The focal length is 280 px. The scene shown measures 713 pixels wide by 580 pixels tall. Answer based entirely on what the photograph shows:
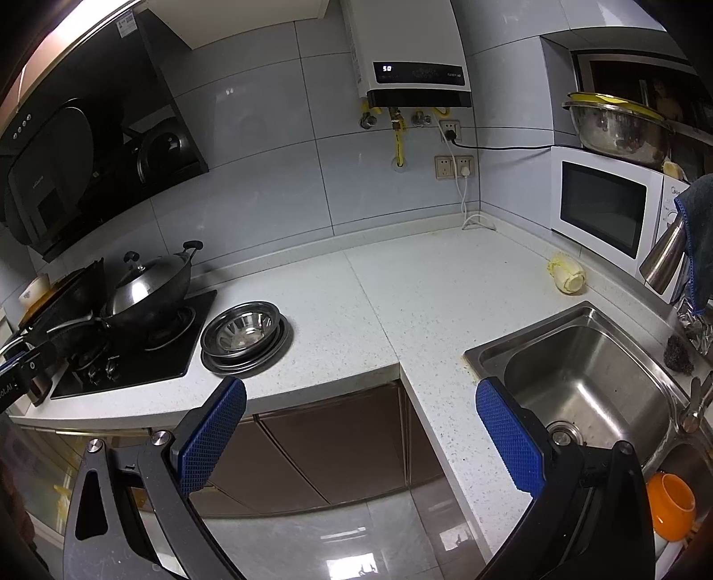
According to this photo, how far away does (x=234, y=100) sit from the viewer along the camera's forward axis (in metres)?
0.577

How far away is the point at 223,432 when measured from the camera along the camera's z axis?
8.4 centimetres

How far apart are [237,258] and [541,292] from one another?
0.873 metres

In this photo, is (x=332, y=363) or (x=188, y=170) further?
(x=188, y=170)

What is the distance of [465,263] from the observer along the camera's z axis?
68.6 cm

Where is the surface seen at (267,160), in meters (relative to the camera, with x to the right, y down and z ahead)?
(-0.267, -0.413, 0.698)

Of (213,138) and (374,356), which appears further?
(213,138)

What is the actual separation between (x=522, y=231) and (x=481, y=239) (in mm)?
143

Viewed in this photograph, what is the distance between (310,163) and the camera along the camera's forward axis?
735mm

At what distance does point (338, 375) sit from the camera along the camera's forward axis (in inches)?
16.93

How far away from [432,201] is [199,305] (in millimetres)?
823

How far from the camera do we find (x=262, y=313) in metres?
0.540

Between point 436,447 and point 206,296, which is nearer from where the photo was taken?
point 436,447

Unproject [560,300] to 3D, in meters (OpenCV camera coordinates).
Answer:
(0.448, 0.000, 0.484)

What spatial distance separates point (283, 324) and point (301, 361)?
0.103 metres

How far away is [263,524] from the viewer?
0.759 m

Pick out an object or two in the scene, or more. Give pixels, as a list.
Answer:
- sink (588, 379)
- steel basin (619, 125)
- white microwave (606, 207)
- orange cup (672, 499)

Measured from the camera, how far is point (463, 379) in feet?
1.243
